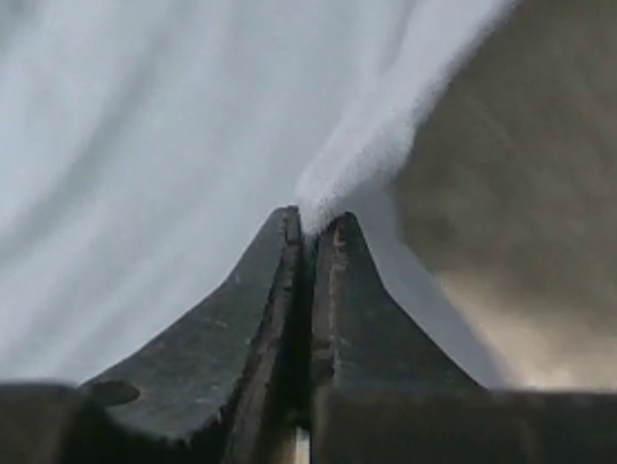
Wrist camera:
Depth reading at point (502, 221)? 13.7 inches
what is distance of point (537, 134) to the camera 13.3 inches
At what distance from the camera does point (435, 400) appear? 1.4 inches
